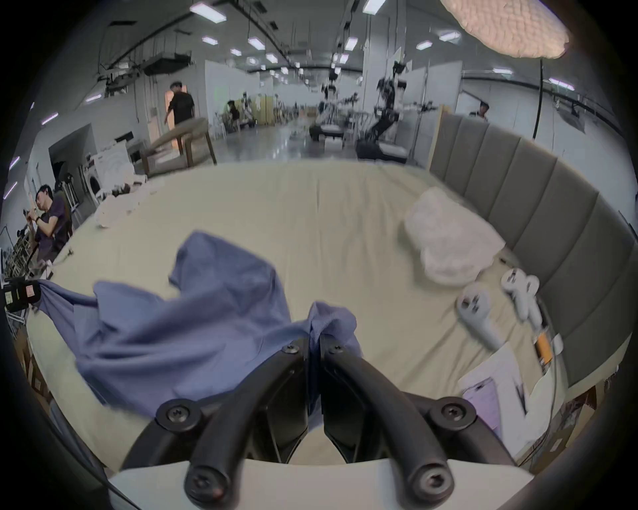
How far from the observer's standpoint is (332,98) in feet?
9.156

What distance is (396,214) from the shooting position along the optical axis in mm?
481

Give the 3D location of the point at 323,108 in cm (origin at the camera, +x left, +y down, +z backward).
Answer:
(-9.1, -296.1, -305.1)

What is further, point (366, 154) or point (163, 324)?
point (366, 154)

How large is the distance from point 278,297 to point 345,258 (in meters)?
0.146

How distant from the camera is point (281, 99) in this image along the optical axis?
4901 mm

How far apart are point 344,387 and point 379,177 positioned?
0.758 m

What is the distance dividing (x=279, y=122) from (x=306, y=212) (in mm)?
6896

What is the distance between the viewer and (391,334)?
9.82 inches

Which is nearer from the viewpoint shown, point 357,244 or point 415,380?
point 415,380

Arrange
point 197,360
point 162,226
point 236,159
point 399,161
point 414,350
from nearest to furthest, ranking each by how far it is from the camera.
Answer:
point 197,360, point 414,350, point 162,226, point 399,161, point 236,159

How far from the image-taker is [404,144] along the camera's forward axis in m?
3.014

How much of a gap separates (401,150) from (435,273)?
8.044 feet

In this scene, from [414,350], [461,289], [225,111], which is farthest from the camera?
[225,111]

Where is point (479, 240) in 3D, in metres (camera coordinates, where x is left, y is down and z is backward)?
(-0.374, -0.035, -0.335)

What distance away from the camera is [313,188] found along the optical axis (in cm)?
57.6

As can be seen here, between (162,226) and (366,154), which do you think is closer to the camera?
(162,226)

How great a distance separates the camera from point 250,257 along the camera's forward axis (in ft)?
1.100

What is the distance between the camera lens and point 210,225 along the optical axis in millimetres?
418

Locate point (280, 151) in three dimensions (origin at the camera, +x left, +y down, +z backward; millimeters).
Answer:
(688, -1849, -2990)

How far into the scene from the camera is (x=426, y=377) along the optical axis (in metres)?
0.199

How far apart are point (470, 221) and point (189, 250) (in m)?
0.641

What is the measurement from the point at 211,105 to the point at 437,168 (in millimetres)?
7190
